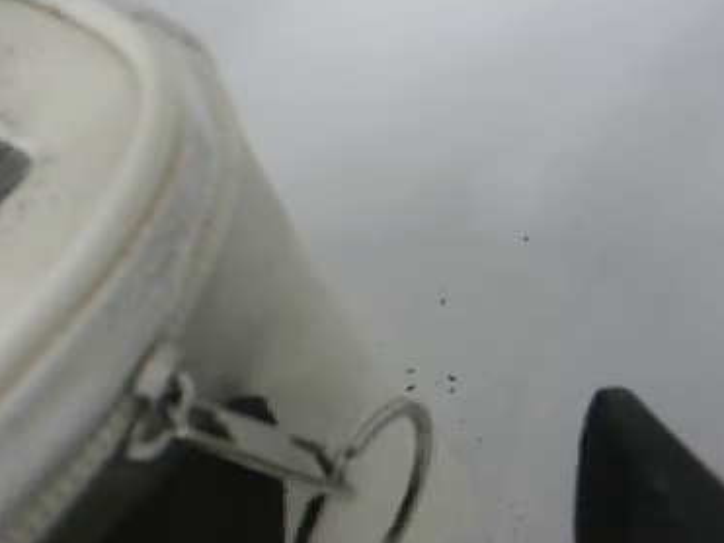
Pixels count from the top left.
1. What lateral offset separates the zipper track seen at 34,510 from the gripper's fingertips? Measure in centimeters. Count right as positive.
-3.4
